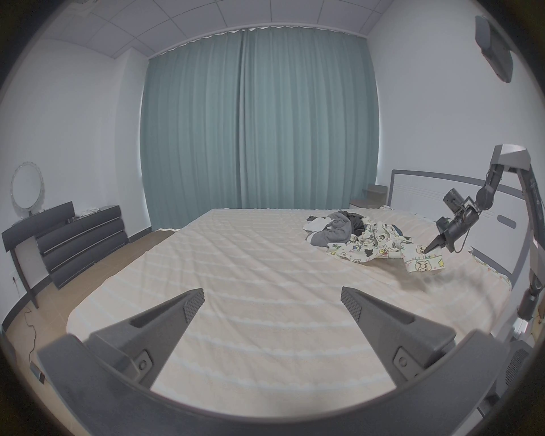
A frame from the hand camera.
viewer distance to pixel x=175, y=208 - 188 cm
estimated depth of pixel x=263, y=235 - 86 cm
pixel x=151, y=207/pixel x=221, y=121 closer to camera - pixel x=221, y=121
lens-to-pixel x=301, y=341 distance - 27 cm
